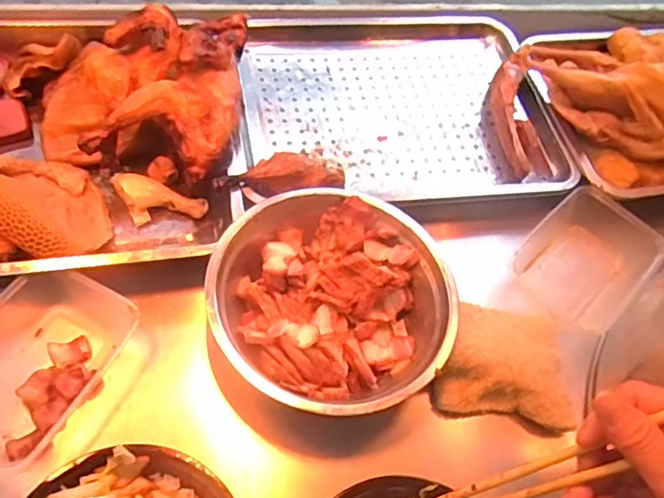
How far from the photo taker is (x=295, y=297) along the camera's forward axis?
54.8 cm

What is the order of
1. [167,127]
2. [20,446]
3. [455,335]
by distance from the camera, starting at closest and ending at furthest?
[20,446], [455,335], [167,127]

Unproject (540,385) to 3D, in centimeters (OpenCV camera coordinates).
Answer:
(18.6, 12.2, 53.2)

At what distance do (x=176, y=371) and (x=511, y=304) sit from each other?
1.136ft

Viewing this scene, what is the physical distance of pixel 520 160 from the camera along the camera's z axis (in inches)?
26.51

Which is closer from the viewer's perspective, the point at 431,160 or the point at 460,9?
the point at 431,160

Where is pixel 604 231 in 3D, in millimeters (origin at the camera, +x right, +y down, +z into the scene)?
(306, -19, 675)

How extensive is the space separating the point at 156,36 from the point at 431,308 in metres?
0.373

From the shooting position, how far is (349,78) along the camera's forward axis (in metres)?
0.737

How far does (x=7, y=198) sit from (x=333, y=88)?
1.267ft

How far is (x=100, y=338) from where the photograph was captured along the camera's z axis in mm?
530

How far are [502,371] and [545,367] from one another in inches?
1.73

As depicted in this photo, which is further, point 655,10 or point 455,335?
point 655,10

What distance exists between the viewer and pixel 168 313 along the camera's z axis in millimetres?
555

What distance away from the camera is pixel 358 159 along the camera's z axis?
668 mm

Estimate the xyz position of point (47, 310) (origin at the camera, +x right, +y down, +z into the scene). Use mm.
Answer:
(-260, 56, 527)

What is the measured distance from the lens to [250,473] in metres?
0.557

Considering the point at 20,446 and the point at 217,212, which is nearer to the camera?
the point at 20,446

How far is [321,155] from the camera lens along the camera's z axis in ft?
2.169

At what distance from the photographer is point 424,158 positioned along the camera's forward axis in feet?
2.210

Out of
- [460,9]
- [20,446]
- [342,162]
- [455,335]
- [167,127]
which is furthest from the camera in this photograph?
[460,9]

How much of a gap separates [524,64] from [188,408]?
54.2 cm

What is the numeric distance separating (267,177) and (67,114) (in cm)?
23.0
